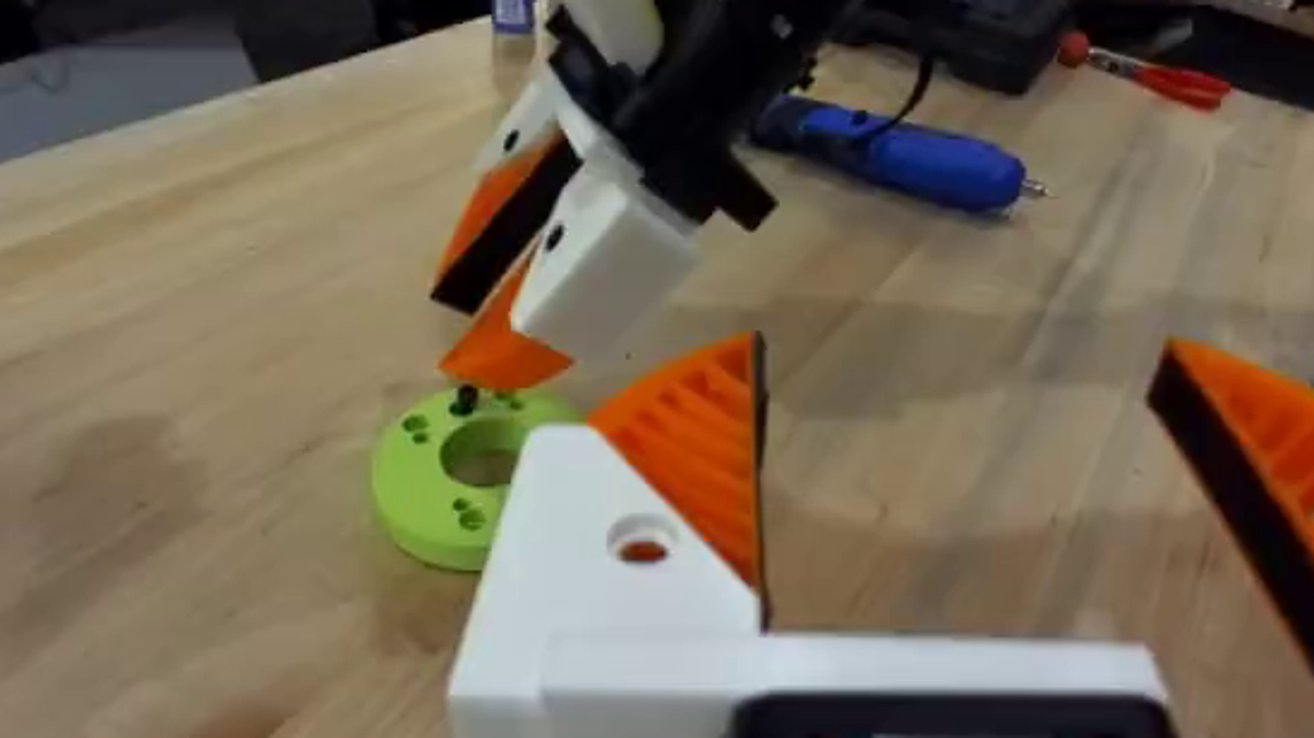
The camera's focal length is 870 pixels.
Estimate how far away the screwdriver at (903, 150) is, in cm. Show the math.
Actual span ≈ 4.5 cm
Opposite edges: (894, 191), (910, 126)
Span in the image = sqrt((910 - 894)^2 + (191 - 126)^2) = 67 px
Depth = focal length * actual span / span in the image = 870 * 4.5 / 67 = 58.4 cm
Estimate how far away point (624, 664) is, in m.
0.092
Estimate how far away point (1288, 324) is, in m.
0.541
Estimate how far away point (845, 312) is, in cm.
49.3
